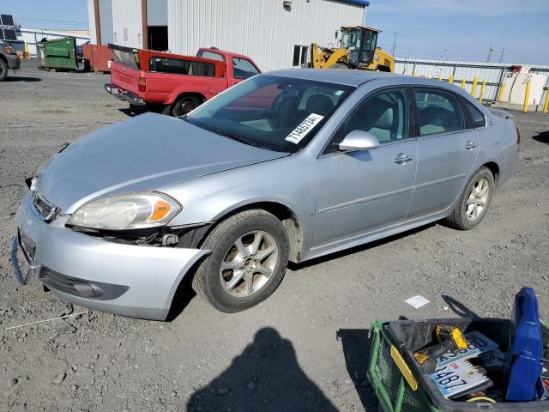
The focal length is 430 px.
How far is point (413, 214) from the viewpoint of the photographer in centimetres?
390

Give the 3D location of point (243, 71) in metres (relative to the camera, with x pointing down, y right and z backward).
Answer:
(-3.60, -0.84, -11.41)

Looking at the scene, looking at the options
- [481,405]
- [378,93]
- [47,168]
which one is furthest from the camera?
[378,93]

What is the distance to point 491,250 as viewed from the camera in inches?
171

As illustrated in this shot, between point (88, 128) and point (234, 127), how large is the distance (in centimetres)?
624

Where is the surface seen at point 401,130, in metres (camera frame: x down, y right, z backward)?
(-0.65, 1.09, -3.64)

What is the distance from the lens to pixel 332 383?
2.43 meters

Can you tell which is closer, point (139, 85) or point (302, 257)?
point (302, 257)

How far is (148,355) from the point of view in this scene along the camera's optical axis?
8.25ft

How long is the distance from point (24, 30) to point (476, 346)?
50.6 metres

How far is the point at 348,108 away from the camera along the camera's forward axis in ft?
10.6

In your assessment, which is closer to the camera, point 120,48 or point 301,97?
point 301,97

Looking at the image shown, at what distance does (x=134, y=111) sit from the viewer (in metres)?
11.4

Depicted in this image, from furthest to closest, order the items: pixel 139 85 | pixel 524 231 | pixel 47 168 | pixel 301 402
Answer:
pixel 139 85, pixel 524 231, pixel 47 168, pixel 301 402

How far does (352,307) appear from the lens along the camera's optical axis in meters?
3.17

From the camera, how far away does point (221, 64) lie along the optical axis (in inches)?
426

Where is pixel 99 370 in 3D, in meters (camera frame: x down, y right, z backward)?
(0.92, -0.98, -2.38)

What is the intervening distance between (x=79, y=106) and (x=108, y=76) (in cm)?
1327

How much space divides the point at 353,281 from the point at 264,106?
1684 millimetres

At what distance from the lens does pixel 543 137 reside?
38.6 ft

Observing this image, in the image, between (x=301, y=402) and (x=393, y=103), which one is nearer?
(x=301, y=402)

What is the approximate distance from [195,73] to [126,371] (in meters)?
9.04

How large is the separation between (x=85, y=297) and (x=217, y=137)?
147 centimetres
